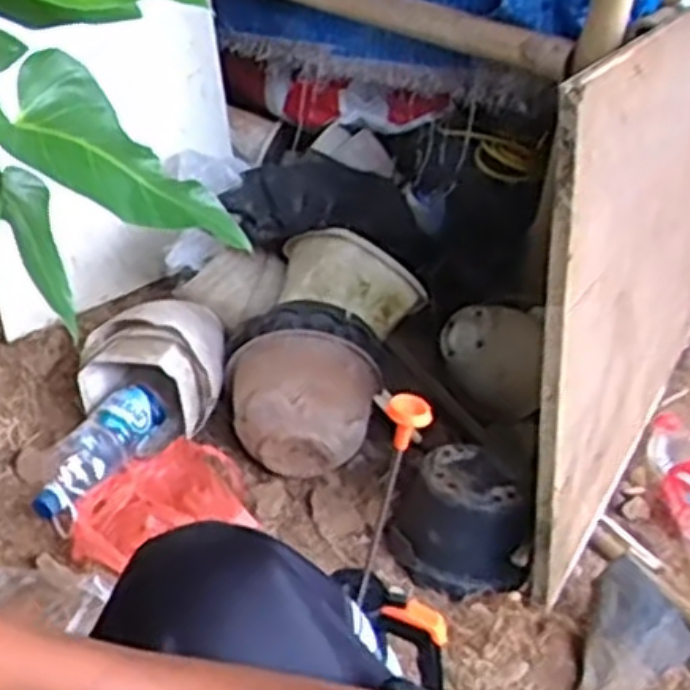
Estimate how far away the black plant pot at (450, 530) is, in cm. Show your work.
Edge pixels: (458, 443), (458, 599)
True size ≈ 18.8 cm
Size in the image = 599 - 443 = 156 px
Focal length ≈ 950 px
Depth = focal length * true size / size in the image = 950 * 18.8 / 156 = 114.5 cm
